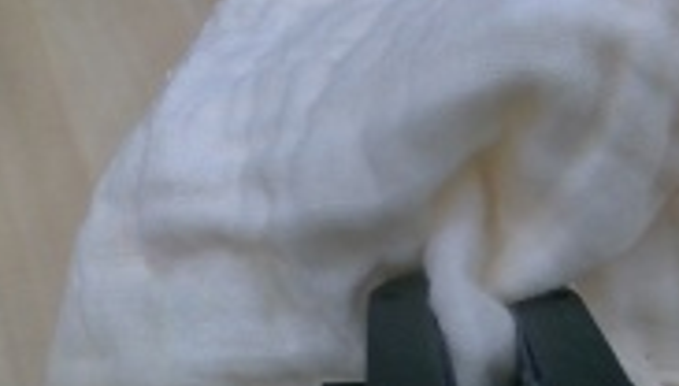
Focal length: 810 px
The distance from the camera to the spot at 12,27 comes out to 0.184m.
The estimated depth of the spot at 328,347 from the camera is 0.097m.
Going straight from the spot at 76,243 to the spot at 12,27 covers 0.064m.
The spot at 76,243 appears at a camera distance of 0.144m.
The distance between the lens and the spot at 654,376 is 0.094m.
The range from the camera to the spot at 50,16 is 0.183m.
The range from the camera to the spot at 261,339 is 0.099m.
